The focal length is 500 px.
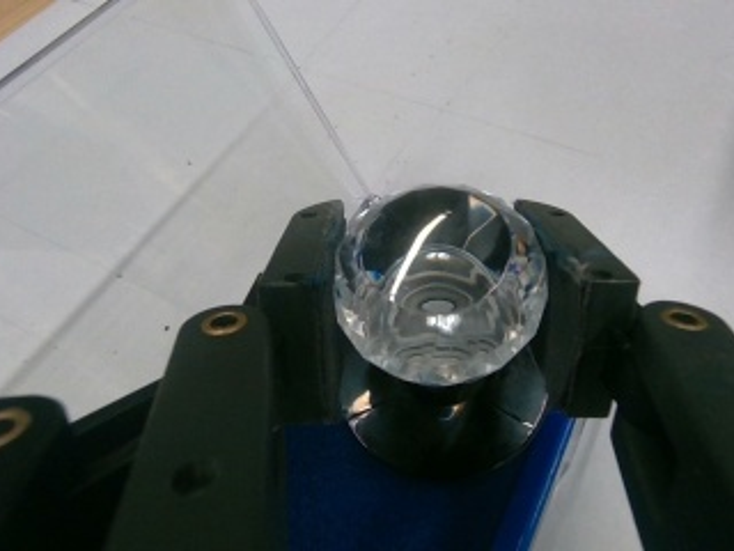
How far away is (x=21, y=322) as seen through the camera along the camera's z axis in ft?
0.575

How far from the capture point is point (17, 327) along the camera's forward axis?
0.174 meters

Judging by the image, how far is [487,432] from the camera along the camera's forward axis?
0.103 m

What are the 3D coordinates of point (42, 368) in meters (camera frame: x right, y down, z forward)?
(-0.103, 0.030, 0.165)

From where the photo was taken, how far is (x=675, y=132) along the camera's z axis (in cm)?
18.7

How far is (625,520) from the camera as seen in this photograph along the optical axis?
0.402 feet

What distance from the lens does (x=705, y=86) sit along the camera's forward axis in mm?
197

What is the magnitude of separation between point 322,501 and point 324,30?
0.692ft

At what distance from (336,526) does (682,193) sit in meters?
0.160

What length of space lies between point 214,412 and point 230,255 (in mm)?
124

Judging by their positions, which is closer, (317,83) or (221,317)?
(221,317)

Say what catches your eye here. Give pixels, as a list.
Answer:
- clear knob [439, 295]

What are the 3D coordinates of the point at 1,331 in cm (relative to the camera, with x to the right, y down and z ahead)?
(-12.2, 1.9, 17.4)

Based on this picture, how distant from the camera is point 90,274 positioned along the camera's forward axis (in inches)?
7.19

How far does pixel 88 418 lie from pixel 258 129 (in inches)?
6.32

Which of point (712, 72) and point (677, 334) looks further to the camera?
point (712, 72)

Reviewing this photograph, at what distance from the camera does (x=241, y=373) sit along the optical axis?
0.068 metres

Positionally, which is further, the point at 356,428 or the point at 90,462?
the point at 356,428
